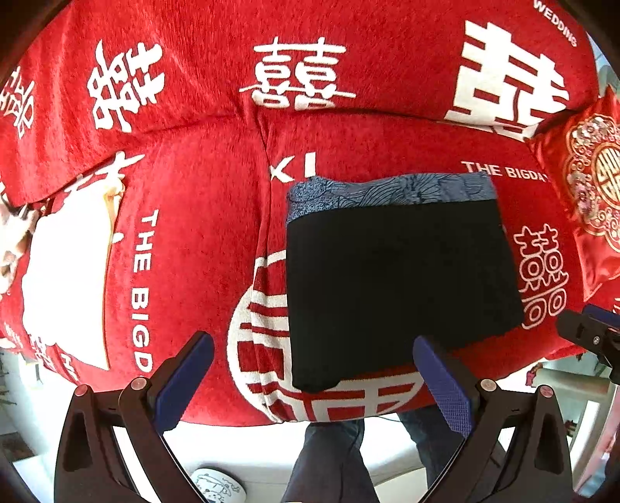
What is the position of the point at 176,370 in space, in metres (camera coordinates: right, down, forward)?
(-0.055, 0.044, 0.079)

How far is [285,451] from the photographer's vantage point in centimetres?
64.1

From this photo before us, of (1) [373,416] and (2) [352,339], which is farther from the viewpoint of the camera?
(1) [373,416]

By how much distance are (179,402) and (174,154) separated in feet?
1.413

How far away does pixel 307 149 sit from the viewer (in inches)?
13.77

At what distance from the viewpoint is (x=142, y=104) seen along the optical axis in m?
0.263

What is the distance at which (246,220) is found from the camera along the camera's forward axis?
0.329m

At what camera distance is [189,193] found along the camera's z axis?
329 millimetres

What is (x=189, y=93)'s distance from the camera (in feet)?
0.898

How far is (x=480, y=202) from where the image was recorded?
218mm

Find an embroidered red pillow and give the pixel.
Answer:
[593,194]

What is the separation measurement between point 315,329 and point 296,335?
0.064ft

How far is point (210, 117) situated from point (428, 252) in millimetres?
407

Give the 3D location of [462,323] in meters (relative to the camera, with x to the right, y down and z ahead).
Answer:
(0.151, 0.060, 0.201)

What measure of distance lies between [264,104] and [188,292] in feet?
1.035

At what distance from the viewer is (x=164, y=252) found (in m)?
0.298

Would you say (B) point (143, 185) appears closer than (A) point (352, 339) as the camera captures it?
No

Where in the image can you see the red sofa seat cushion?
(202, 248)
